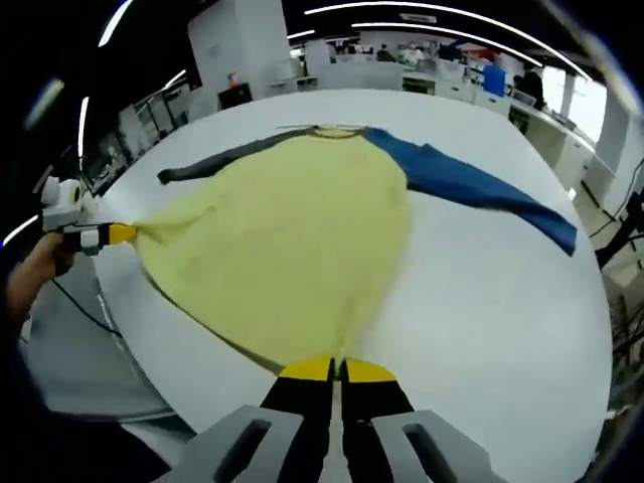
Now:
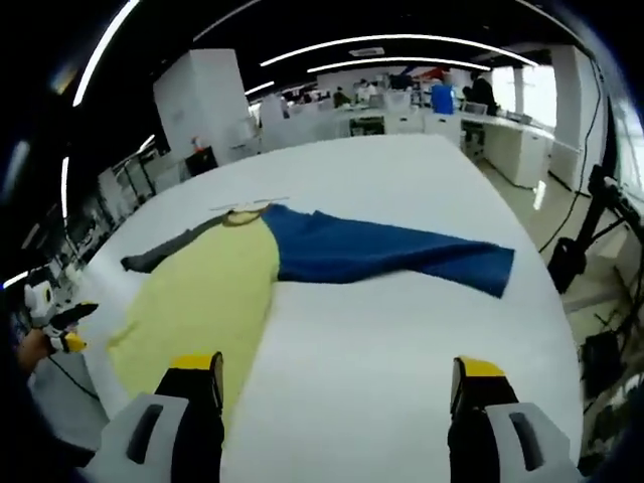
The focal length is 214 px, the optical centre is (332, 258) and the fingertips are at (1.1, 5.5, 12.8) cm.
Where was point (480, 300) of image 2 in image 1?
[561, 253]
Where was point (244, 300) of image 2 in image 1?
[374, 201]
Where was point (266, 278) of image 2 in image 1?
[397, 183]
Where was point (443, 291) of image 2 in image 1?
[539, 237]
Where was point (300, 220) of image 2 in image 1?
[408, 147]
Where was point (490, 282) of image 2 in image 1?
[565, 243]
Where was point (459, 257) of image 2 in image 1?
[545, 216]
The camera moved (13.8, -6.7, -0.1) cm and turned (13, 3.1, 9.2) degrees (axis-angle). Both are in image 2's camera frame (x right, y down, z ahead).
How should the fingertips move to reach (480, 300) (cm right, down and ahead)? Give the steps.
In image 1: (561, 253)
Lens distortion: too large to triangulate
Depth ≈ 18.0 cm
Right of the camera ≈ 15.4 cm
Down from the camera ≈ 4.4 cm
From the fingertips = (right, down, depth) - fingertips = (15.4, 4.4, 18.0) - (1.1, 5.5, 12.8) = (14.3, -1.1, 5.2) cm
If I closed now, would that point be between the fingertips? no
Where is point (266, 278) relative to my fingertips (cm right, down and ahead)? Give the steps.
In image 1: (397, 183)
Lens distortion: small
Corrected for the turn = (397, 183) rotated by (-13, -3.1, -9.2) degrees = (373, 227)
Parallax in x = 373 - 266 = 107 px
Pixels from centre = 373 - 332 = 41 px
Depth = (focal length × move right - pixels from centre × move ahead) / parallax = (214 × 13.8 - 41 × (-0.1)) / 107 = (2953.2 - (-4.1)) / 107 = 2957.3 / 107 = 27.6 cm
Right of the camera ≈ -8.9 cm
Down from the camera ≈ 2.7 cm
From the fingertips = (right, down, depth) - fingertips = (-8.9, 2.7, 27.6) - (1.1, 5.5, 12.8) = (-10.0, -2.8, 14.8) cm
If I closed now, would that point be between the fingertips? no
